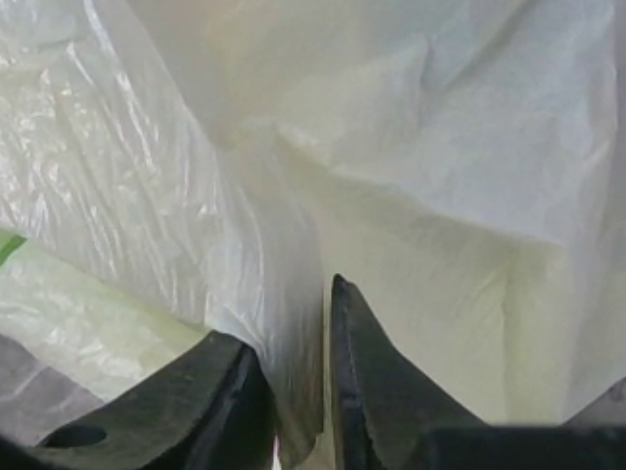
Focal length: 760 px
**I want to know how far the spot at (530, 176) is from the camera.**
Approximately 23.0 cm.

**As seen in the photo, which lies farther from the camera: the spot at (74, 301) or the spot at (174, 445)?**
The more distant is the spot at (74, 301).

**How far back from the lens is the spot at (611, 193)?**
It's roughly 23.6 cm from the lens.

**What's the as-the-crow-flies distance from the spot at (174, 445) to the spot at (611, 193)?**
I'd say 19.8 cm.

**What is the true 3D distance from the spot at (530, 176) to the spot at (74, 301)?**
approx 13.9 cm

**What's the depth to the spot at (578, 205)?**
22.8 cm from the camera.

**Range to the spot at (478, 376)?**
It's roughly 24.2 cm from the lens.

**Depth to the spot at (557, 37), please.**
Somewhere near 24.0 cm.

